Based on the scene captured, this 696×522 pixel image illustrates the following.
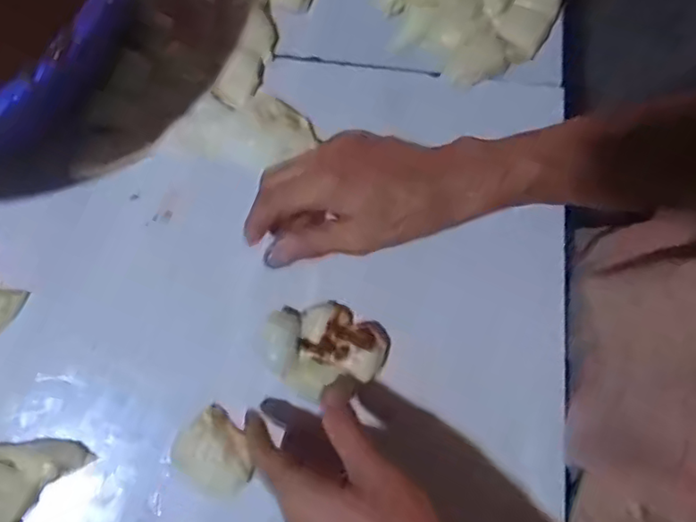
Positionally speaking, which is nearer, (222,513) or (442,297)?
(222,513)

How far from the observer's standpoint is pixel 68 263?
0.423m

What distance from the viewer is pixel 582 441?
0.411 metres

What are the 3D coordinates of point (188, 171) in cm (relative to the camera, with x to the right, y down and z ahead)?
(-12.4, -7.0, 43.9)

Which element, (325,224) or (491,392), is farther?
(491,392)

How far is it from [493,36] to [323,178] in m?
0.222

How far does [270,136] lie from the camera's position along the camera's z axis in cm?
44.3

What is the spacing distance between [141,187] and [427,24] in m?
0.262

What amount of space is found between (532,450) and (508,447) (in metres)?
0.016

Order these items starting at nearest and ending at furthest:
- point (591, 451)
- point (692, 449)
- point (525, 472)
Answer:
point (692, 449)
point (591, 451)
point (525, 472)

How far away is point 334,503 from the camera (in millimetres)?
322

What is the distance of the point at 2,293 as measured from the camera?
411 millimetres

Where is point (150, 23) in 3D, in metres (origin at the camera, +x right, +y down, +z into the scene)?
(-0.155, -0.185, 0.428)

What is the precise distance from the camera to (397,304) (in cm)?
48.0

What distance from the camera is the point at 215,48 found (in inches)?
17.33

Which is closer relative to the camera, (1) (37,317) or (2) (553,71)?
(1) (37,317)

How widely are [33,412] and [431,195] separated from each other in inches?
12.14

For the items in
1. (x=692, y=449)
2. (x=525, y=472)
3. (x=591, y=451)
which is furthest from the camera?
(x=525, y=472)

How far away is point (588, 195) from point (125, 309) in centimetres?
33.0

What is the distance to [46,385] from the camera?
1.330 ft

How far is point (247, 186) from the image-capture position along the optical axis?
0.451 m

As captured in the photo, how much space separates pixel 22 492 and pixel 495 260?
373mm

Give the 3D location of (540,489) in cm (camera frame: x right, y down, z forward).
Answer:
(13.1, 15.6, 44.7)
